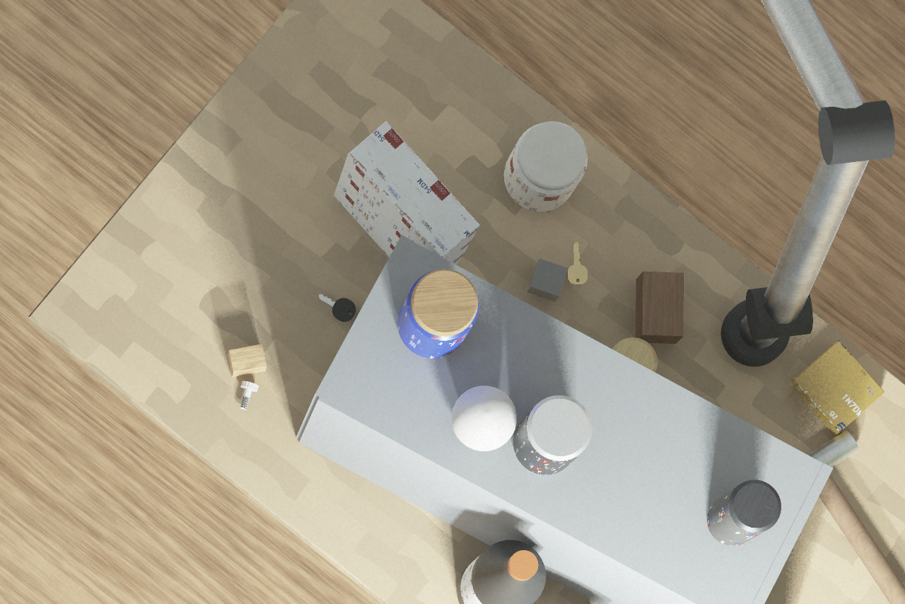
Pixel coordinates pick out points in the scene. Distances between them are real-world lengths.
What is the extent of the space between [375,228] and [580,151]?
0.805 feet

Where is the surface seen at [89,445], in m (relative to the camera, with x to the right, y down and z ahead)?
(-0.466, 0.184, 4.487)

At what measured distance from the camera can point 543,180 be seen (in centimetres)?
385.8

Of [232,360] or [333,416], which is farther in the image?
[232,360]

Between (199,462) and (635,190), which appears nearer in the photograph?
(635,190)

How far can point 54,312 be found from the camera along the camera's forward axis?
12.794 ft

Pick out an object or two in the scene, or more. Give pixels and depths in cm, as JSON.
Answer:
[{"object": "jar", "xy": [545, 166], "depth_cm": 386.1}, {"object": "block", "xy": [247, 360], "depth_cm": 387.9}]

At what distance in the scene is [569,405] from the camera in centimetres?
348.1

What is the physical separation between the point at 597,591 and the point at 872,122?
0.717 meters

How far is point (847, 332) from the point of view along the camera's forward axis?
461.6 cm

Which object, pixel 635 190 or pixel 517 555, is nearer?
pixel 517 555

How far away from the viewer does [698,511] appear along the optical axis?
3600mm

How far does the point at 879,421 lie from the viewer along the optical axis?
3975 millimetres

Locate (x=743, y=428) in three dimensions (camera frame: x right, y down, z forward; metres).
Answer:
(0.302, 0.131, 3.620)

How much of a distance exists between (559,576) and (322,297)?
1.354 feet

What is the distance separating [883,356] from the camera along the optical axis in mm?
4615

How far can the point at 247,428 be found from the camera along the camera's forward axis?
3899 mm

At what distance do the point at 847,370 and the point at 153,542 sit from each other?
1.008 metres
